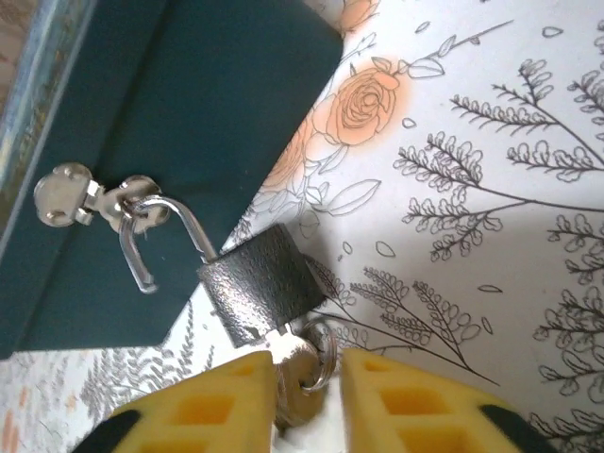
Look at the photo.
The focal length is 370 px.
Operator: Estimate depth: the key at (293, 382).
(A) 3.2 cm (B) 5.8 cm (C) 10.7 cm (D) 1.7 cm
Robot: (C) 10.7 cm
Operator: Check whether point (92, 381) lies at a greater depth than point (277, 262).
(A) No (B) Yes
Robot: (B) Yes
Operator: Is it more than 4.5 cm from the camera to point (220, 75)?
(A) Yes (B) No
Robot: (A) Yes
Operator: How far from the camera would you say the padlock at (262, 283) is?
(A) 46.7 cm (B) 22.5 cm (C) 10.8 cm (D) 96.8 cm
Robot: (C) 10.8 cm
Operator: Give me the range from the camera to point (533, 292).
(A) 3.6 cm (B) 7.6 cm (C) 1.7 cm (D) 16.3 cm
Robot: (B) 7.6 cm
